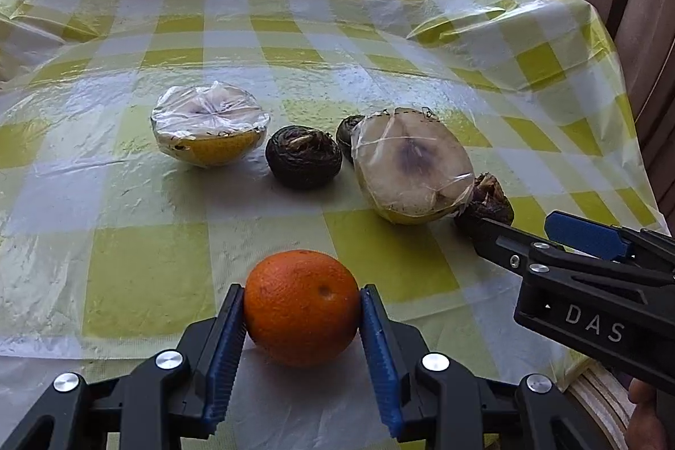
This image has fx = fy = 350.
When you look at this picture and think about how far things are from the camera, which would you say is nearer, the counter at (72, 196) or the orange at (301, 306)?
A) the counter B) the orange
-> B)
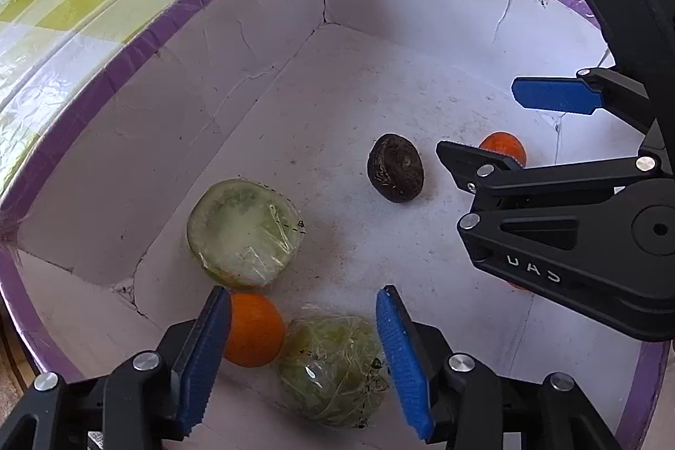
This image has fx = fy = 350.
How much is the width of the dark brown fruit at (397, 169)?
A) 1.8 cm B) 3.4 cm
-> B)
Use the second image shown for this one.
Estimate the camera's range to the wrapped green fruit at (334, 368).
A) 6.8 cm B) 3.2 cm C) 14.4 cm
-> C)
